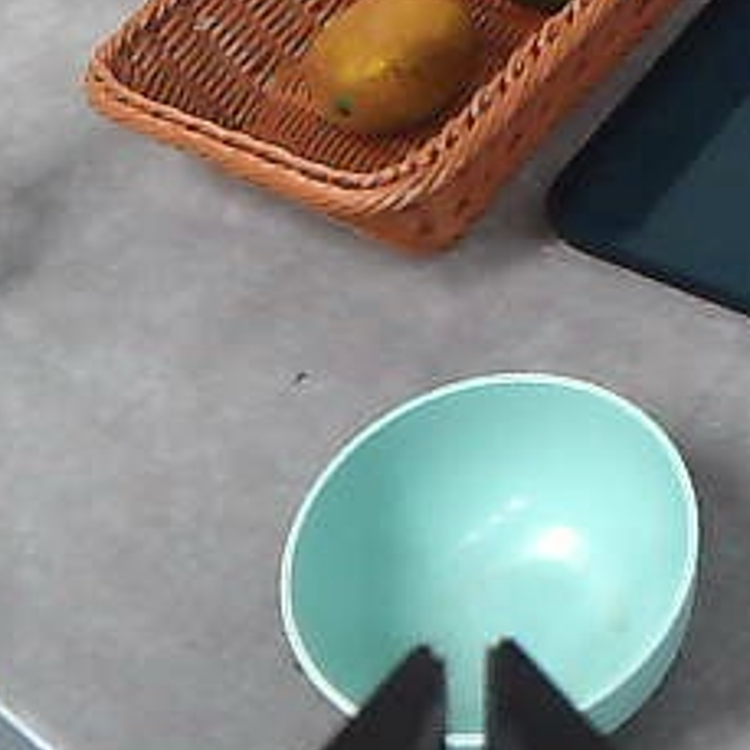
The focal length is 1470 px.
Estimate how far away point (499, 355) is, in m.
0.528
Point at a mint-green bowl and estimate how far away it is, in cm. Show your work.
Position in the image: (509, 506)
Opposite edges: (283, 568), (695, 568)
Size in pixels = 695 − 283 = 412 px
Physical size ≈ 11.8 cm
Depth = focal length × physical size ÷ size in pixels = 1470 × 11.8 ÷ 412 = 42.1 cm
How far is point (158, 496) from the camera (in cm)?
53.0
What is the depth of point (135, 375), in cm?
57.2
